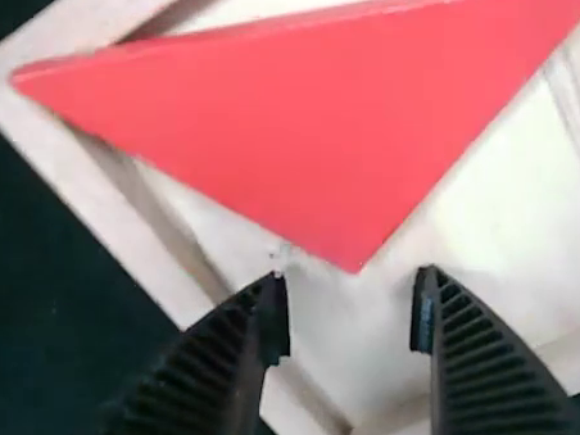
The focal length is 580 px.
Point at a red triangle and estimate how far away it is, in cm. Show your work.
Location: (320, 121)
Edges: (314, 12), (360, 266)
Span in pixels = √((360 − 314)² + (266 − 12)²) = 258 px
Actual span ≈ 5.1 cm
Depth = focal length × actual span ÷ span in pixels = 580 × 5.1 ÷ 258 = 11.5 cm
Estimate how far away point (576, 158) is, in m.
0.114
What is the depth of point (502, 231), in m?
0.122
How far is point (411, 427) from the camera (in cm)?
13.9
